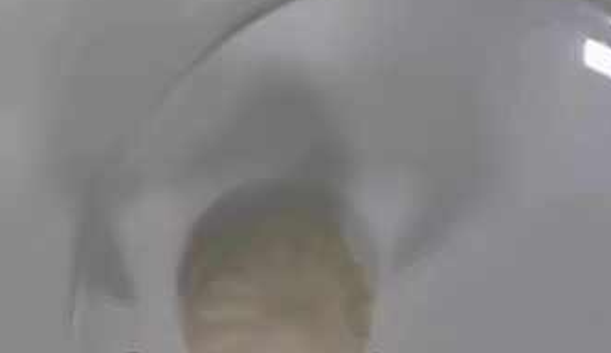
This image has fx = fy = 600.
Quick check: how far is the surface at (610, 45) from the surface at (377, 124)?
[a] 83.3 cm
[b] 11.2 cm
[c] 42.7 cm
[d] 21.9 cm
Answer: [b] 11.2 cm
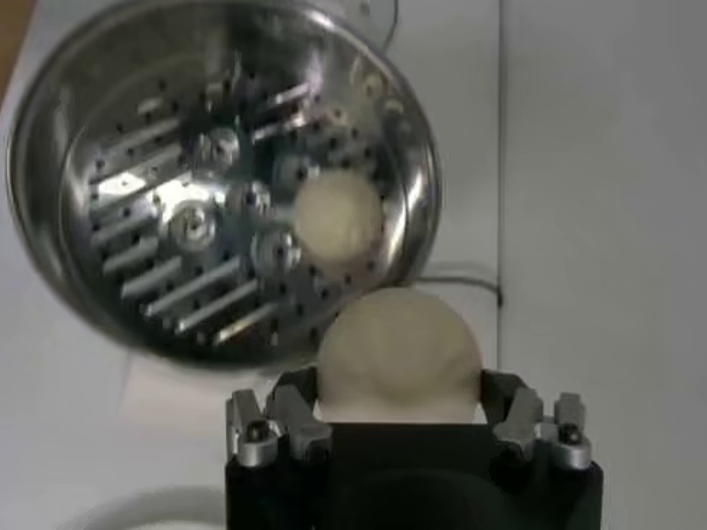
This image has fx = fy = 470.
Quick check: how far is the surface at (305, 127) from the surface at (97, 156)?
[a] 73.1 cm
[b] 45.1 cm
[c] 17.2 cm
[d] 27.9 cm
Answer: [c] 17.2 cm
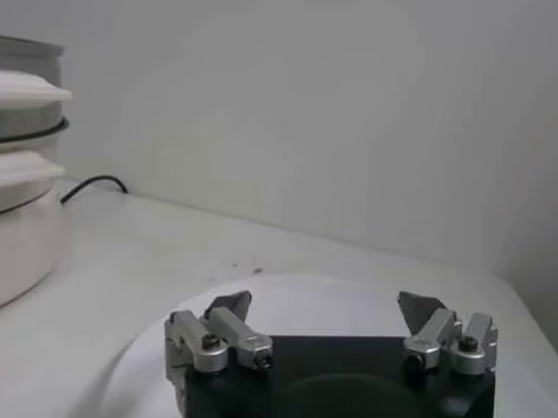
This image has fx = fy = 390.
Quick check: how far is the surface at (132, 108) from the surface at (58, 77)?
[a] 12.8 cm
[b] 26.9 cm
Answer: [b] 26.9 cm
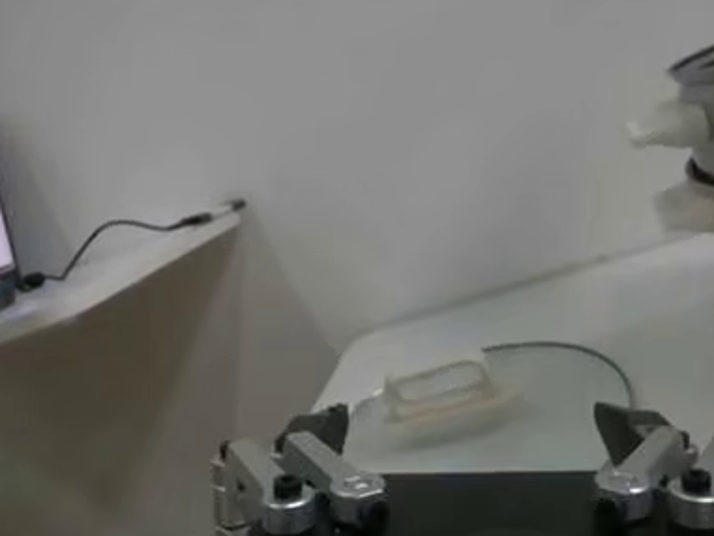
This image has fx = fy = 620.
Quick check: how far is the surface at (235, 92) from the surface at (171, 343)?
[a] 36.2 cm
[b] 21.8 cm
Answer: [a] 36.2 cm
